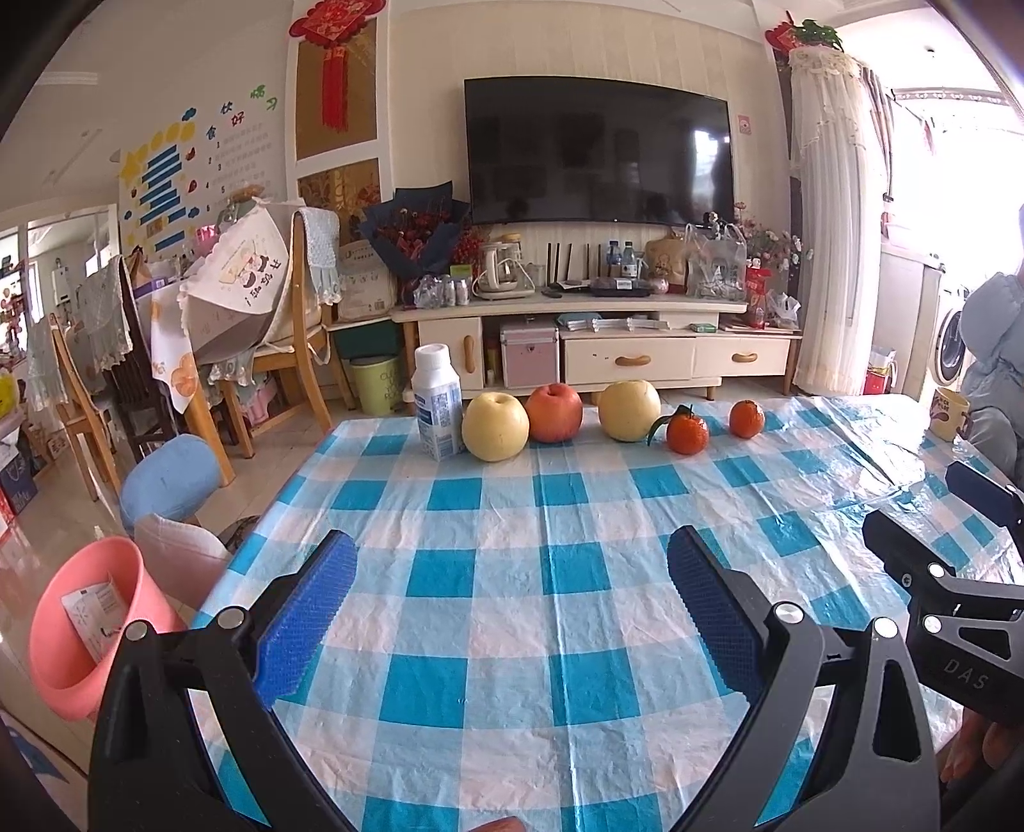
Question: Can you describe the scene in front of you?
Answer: I'm facing a table in a home living room, with a row of fruit and a white bottle along its far side. Behind it, a large dark television hangs on the wall above a low cabinet crowded with household items. Chairs and a pink bin are on the left, and a person in pale blue clothing is partly visible on the right.

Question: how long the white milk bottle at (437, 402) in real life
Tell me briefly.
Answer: The actual length of the white milk bottle at (437, 402) is close to 13.9 cm.

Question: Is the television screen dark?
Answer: Yes, it's dark.

